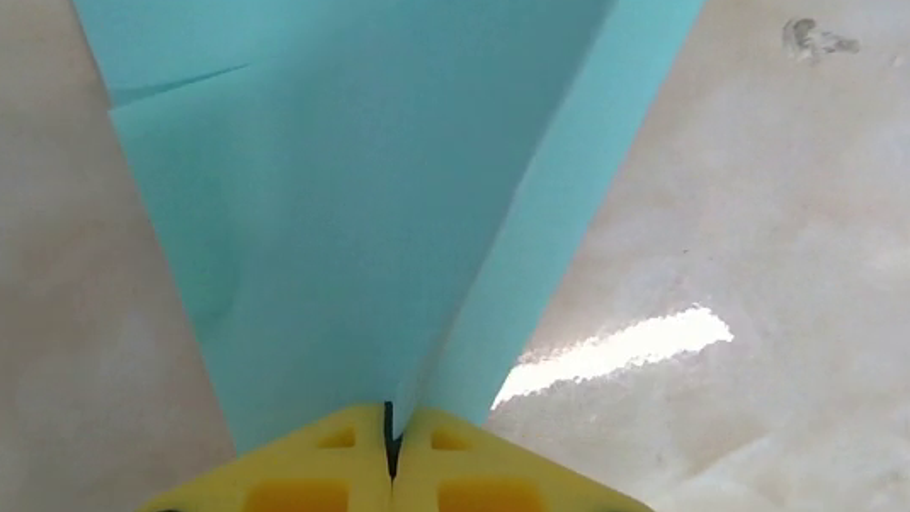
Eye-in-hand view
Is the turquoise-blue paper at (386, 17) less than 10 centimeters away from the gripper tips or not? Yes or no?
Yes
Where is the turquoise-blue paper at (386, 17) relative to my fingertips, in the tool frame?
0.1 centimeters to the left / 5.4 centimeters up / 2.4 centimeters forward
